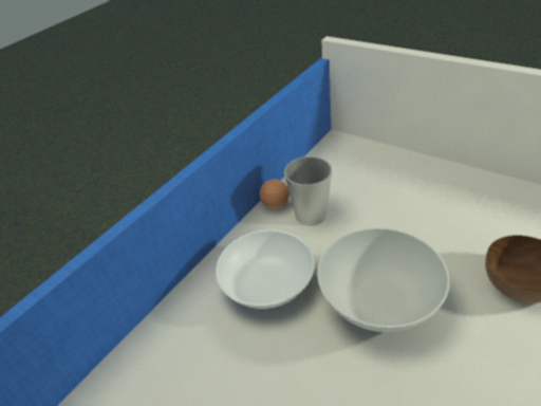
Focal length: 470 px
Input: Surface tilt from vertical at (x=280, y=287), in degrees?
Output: 89
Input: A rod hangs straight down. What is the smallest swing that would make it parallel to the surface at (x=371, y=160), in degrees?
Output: 90
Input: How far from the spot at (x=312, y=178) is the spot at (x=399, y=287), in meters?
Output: 0.253
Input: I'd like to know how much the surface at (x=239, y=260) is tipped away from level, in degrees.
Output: 44
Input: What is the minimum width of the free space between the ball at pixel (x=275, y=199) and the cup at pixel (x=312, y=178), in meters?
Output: 0.013
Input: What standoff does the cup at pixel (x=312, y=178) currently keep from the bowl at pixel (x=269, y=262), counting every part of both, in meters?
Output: 0.060
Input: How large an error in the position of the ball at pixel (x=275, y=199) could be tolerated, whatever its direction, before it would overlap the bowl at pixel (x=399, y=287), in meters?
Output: 0.166
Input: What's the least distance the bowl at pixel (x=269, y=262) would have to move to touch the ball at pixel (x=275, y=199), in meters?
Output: 0.083
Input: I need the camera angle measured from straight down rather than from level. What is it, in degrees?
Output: 49
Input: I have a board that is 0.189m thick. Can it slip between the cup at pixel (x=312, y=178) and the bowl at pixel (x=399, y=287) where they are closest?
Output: no
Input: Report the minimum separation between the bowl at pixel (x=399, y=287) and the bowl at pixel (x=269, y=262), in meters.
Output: 0.015
